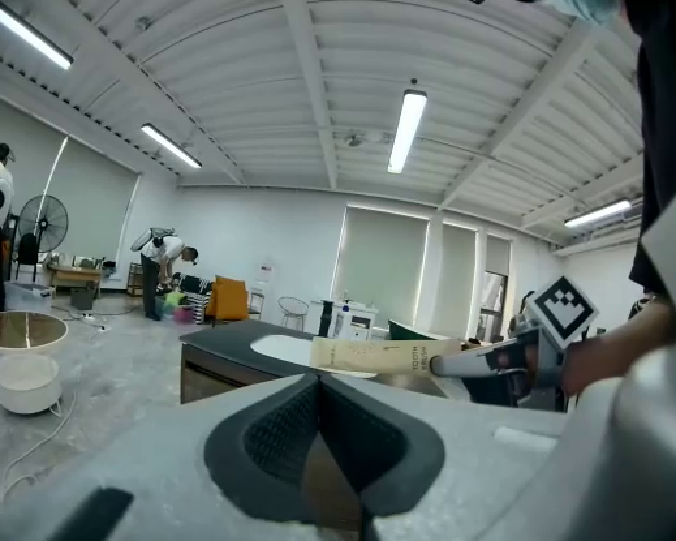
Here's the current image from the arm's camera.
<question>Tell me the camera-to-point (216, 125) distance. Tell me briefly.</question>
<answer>The z-distance from the camera to point (216, 125) is 7.1 feet.</answer>
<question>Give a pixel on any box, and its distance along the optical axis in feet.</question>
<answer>(375, 356), 0.8 feet</answer>
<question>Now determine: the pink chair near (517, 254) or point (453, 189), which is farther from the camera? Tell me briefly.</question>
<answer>I can't find the pink chair in this picture.</answer>
